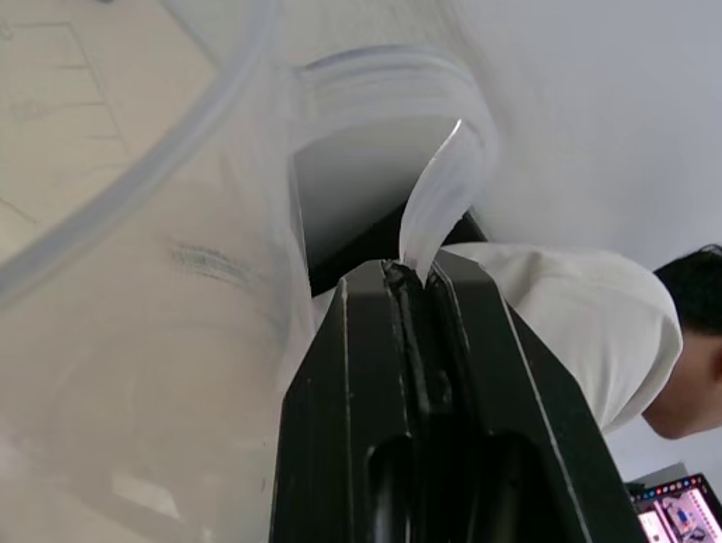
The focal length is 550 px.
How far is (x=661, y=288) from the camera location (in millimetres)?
707

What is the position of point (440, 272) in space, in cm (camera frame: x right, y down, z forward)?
(1.1, 0.0, 7.6)

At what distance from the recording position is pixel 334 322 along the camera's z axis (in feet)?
0.223

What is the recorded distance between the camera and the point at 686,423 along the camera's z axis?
874 mm

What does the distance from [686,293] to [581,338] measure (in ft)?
0.997

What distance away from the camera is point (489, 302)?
7.2 centimetres

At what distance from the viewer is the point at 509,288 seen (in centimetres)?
69.6

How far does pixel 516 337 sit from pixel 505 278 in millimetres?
656

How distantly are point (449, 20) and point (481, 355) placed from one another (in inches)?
30.88

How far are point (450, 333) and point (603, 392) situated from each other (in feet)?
2.213

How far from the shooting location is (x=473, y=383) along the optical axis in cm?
6.0

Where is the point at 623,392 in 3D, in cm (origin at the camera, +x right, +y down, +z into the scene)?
(32.1, 14.8, 68.1)

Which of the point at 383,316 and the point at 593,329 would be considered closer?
the point at 383,316

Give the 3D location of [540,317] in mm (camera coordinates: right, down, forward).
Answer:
(213, 55, 664)

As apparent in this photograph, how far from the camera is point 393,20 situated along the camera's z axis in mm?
749

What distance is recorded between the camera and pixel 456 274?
7.7 cm

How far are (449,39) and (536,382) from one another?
782 mm

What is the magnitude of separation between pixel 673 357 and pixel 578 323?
145mm

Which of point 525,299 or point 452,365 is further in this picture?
point 525,299

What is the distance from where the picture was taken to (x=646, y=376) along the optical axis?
2.289 feet
